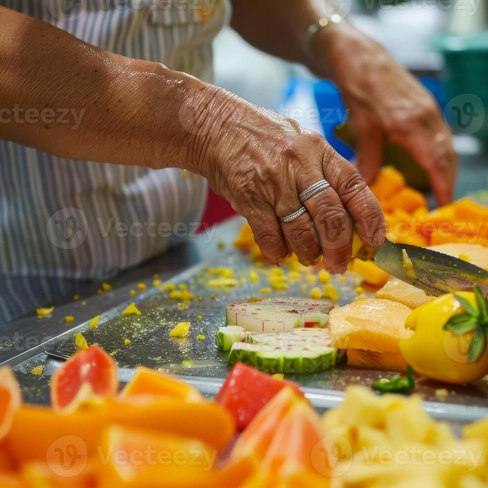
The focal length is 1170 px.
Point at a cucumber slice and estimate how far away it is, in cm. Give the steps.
Pixel: (285, 358)
Edges: (230, 355), (343, 361)
Span in pixels = √((343 − 230)² + (361 − 355)²) = 113 px
Real span ≈ 8.0 cm
Distance = focal length × real span / span in pixels = 1170 × 8.0 / 113 = 82.8 cm
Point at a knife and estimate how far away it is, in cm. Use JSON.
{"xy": [431, 269], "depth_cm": 90.6}
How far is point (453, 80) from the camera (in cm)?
155.5
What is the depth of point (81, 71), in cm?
86.1
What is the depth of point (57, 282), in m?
1.12
